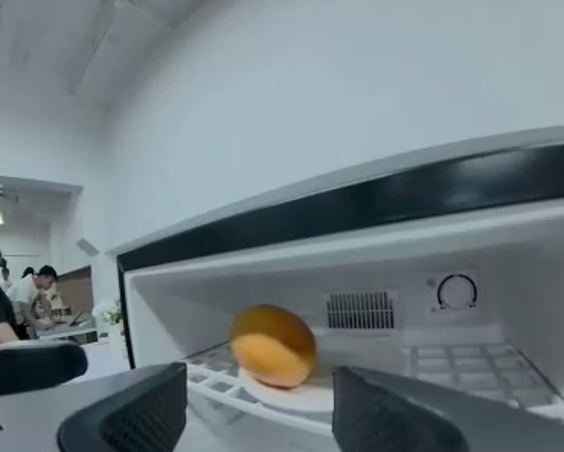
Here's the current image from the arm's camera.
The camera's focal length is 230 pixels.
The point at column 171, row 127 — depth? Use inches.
51.8
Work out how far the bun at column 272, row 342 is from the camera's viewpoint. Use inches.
6.3
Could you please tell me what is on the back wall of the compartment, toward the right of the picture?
It is a round control dial with markings around it.
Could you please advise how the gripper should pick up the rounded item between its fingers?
Please close the fingers gently around its sides and lift slowly, so that it isn't squashed and the surface beneath it isn't disturbed.
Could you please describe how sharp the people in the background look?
Small and rather blurry.
